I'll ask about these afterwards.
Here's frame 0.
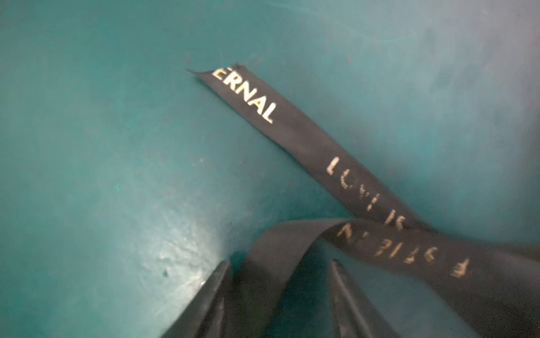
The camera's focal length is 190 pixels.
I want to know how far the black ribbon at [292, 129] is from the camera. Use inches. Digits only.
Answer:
4.5
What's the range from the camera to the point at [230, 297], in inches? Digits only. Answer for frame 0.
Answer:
3.3
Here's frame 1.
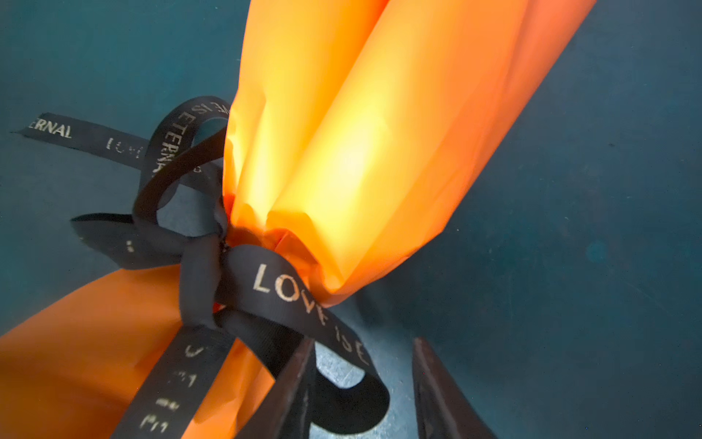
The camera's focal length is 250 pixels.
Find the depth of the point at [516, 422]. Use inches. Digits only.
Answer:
5.9
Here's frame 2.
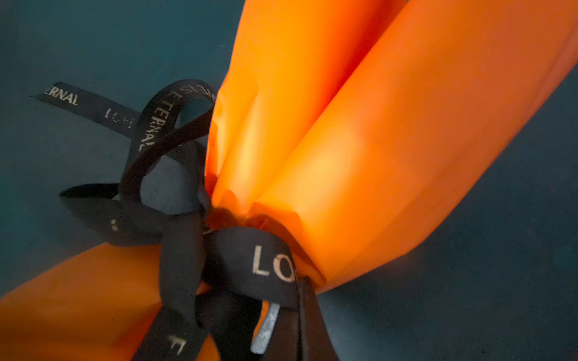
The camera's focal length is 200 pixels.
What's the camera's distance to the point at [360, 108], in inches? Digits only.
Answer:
3.0
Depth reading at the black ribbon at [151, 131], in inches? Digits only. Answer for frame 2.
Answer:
6.7
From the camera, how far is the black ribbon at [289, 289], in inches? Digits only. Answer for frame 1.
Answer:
4.1
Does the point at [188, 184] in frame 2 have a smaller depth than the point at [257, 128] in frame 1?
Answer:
No.
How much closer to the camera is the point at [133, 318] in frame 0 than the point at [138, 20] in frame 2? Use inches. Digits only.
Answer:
5.2
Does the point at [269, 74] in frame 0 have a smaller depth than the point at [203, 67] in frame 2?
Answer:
Yes.
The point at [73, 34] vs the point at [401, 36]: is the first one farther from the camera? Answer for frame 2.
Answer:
Yes.
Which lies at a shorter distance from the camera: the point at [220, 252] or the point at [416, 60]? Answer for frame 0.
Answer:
point at [220, 252]
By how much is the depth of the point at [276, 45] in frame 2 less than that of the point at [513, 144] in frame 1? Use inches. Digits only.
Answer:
3.8
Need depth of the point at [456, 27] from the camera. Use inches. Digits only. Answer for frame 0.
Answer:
5.5
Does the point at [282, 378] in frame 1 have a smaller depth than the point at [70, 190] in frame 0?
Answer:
Yes.
